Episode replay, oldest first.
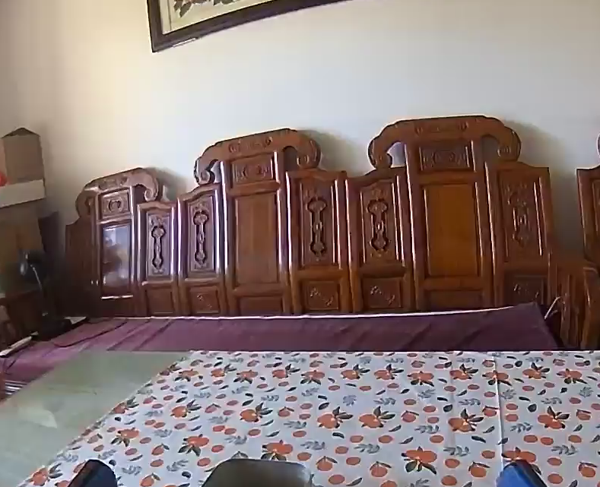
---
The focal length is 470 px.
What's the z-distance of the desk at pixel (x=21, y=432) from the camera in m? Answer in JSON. {"result_m": 0.75}
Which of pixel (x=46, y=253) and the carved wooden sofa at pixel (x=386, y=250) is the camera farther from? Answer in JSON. {"result": "pixel (x=46, y=253)"}
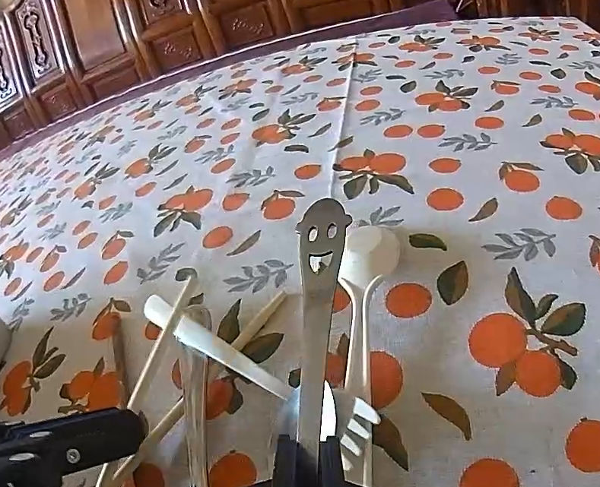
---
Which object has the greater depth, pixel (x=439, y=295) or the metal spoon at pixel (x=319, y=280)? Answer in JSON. {"result": "pixel (x=439, y=295)"}
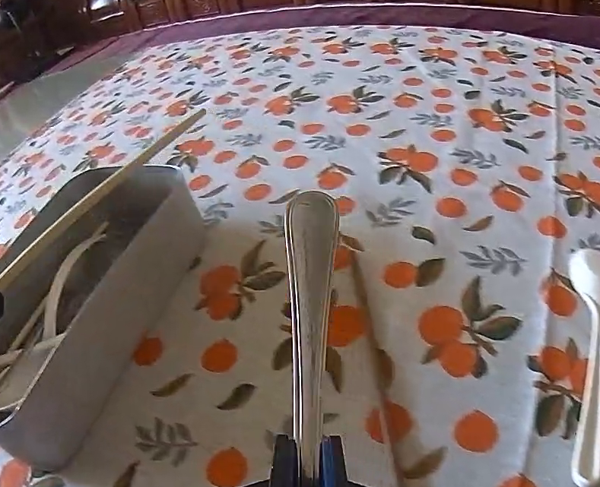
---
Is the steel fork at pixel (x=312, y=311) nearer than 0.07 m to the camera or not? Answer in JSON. {"result": false}
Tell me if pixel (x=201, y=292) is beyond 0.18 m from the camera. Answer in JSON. {"result": true}
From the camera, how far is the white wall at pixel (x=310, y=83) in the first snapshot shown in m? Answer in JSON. {"result_m": 1.70}
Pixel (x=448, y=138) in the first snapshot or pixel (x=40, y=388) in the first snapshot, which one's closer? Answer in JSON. {"result": "pixel (x=40, y=388) in the first snapshot"}
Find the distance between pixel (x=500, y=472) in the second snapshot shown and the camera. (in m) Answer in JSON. {"result_m": 0.13}
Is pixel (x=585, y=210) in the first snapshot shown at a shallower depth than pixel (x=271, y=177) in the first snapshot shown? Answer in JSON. {"result": true}
